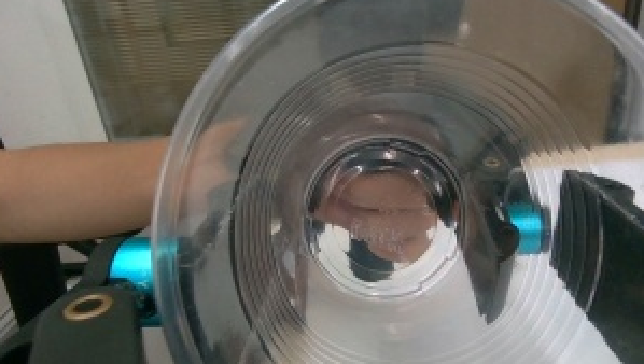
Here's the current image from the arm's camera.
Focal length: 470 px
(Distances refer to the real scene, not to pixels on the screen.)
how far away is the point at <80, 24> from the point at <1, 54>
approx 1.4 feet
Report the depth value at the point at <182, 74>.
8.8 feet, roughly.
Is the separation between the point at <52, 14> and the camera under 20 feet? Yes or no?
yes
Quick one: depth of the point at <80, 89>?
Roughly 8.7 feet.
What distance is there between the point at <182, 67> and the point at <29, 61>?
Just about 2.5 feet.
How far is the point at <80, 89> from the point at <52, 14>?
Around 1.3 feet, point to point.
